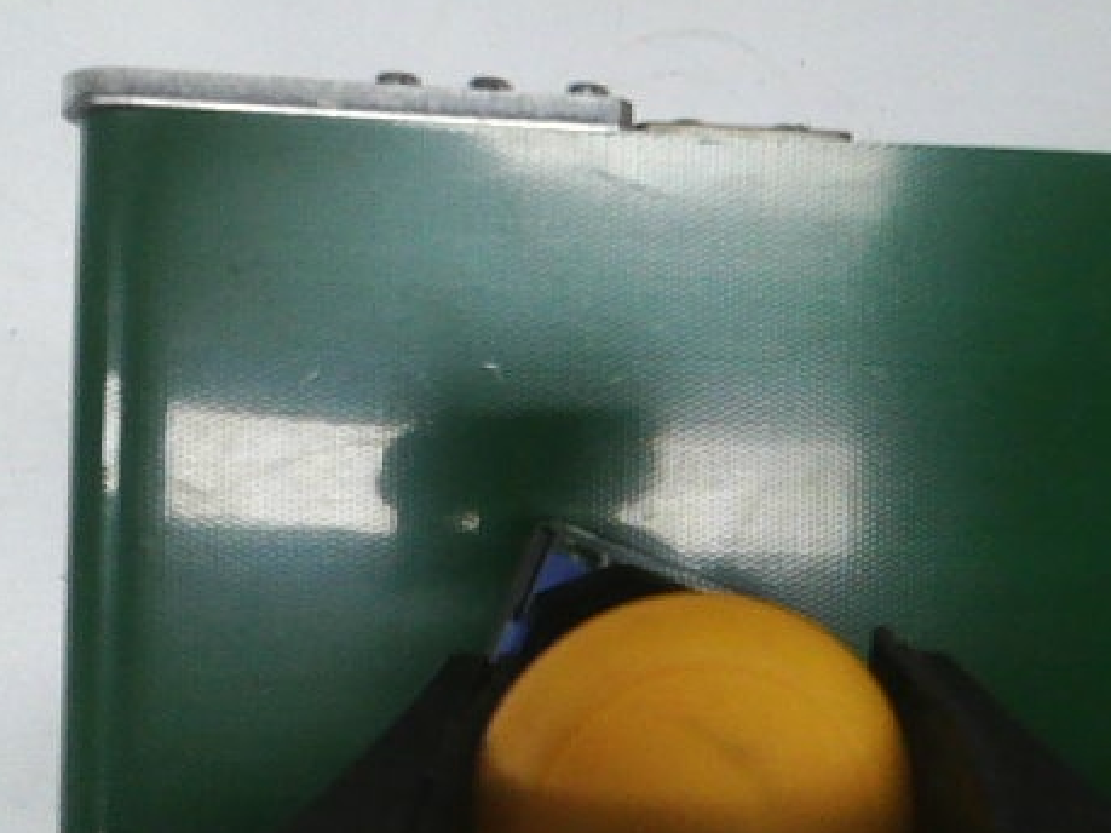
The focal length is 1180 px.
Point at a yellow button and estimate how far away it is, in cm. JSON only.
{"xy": [693, 788], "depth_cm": 10.0}
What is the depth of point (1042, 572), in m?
0.181
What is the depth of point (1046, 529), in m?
0.181
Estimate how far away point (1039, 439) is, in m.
0.181
